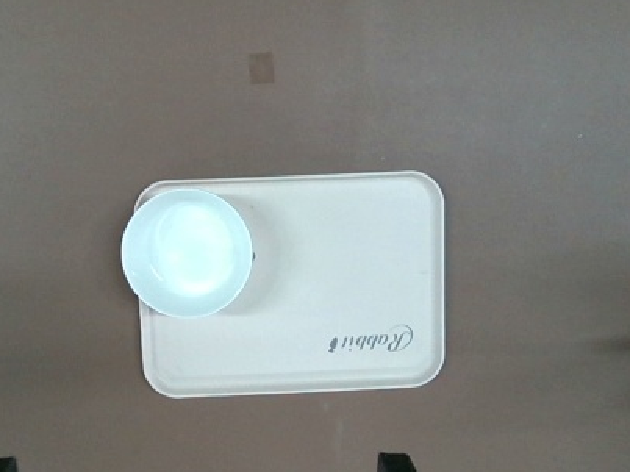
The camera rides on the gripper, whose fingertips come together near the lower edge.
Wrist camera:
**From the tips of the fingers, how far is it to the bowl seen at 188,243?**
The gap is 42.7 cm.

